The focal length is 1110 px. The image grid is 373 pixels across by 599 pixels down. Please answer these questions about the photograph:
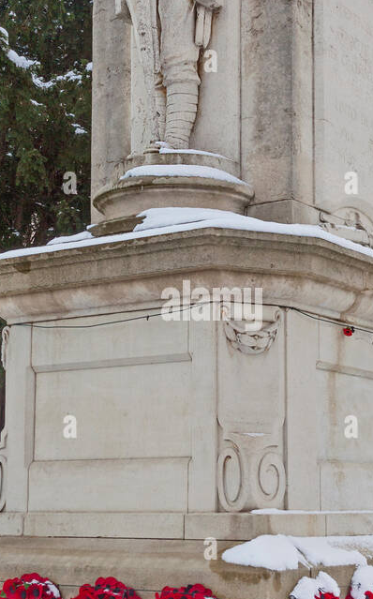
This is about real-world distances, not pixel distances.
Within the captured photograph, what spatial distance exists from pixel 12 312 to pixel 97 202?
0.84 metres

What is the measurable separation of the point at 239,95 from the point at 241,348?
5.79ft

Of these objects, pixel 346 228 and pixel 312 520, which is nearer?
pixel 312 520

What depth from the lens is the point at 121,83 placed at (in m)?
7.21

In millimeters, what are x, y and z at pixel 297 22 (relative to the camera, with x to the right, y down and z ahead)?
(647, -1612, 6543)

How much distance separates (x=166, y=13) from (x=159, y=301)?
73.7 inches

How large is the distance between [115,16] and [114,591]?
12.4ft

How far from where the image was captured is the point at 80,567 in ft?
18.3

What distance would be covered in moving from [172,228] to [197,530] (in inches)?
60.2

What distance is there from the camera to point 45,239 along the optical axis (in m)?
13.6

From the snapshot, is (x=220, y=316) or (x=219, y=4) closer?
(x=220, y=316)

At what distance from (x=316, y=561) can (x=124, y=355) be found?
1.54 m

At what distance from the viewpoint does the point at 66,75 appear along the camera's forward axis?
12.6 m

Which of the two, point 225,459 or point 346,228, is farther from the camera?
point 346,228

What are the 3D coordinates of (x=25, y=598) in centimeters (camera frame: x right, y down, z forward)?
(-82, 152, 562)

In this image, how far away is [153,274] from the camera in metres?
5.77

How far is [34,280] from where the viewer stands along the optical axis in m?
6.28

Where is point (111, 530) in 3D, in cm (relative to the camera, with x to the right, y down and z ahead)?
(-39, 120, 575)

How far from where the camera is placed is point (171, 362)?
19.0ft

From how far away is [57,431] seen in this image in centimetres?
626

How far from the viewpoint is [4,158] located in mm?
13037
